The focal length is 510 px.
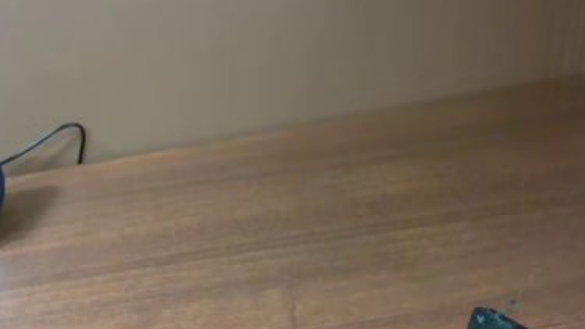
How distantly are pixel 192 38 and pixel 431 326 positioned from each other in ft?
1.305

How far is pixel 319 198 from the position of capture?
491mm

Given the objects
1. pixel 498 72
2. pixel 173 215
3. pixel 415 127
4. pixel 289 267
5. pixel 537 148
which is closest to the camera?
pixel 289 267

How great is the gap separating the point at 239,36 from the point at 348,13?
0.131m

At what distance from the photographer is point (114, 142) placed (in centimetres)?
61.1

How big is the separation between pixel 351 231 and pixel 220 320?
0.461ft

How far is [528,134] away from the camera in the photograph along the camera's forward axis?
569 millimetres

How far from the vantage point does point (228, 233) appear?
45.2 cm

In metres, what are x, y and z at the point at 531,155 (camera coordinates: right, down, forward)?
(0.230, -0.010, 0.531)

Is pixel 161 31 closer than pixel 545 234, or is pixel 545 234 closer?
pixel 545 234

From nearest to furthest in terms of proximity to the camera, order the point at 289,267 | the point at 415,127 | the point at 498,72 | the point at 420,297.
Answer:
the point at 420,297
the point at 289,267
the point at 415,127
the point at 498,72

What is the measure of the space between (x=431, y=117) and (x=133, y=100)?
1.176ft

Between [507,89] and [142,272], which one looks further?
[507,89]

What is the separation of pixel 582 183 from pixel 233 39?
37.4cm

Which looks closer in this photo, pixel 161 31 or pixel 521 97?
pixel 161 31

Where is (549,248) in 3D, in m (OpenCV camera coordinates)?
(0.187, 0.062, 0.405)

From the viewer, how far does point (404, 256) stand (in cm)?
40.8

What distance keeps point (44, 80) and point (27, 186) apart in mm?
129

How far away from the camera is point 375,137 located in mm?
594

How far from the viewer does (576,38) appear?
2.232 feet

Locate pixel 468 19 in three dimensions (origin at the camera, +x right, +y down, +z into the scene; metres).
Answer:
(0.210, -0.176, 0.639)

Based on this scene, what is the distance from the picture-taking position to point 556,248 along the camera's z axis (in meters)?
0.405

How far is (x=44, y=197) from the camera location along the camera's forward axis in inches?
21.28
